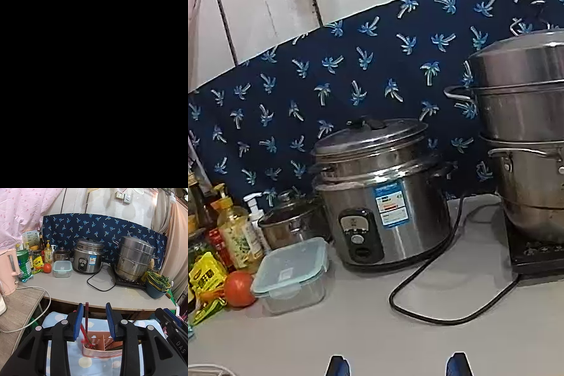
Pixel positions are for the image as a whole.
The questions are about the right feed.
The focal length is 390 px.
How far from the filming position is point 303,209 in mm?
933

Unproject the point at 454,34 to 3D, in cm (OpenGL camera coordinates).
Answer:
(16.8, 35.3, -83.2)

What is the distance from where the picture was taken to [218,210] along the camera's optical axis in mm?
919

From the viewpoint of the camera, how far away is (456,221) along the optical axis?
2.826ft

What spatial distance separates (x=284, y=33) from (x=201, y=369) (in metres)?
0.87

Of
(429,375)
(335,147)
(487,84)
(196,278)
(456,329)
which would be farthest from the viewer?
(196,278)

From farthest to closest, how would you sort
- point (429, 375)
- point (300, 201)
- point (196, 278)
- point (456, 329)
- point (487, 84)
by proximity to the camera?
point (300, 201)
point (196, 278)
point (487, 84)
point (456, 329)
point (429, 375)

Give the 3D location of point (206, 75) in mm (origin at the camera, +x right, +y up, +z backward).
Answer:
(-521, 371, -1119)

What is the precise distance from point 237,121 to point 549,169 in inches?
32.70

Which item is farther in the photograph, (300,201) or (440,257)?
(300,201)

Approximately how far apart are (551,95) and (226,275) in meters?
0.75

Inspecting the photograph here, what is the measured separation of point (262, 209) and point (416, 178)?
0.52 m

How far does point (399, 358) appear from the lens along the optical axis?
1.603 ft

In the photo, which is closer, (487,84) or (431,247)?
(487,84)

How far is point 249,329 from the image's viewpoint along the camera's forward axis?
2.191ft

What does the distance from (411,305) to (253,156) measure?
683 millimetres

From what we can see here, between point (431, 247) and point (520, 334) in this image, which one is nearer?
point (520, 334)

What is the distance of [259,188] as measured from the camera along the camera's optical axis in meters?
1.12

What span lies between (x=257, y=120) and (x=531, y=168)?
74.6 cm

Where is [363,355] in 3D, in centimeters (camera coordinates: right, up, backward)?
(-1.9, -23.1, -51.4)

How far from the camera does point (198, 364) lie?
0.60m

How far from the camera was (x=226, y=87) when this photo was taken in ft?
3.31

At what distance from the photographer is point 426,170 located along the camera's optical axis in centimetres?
71.2
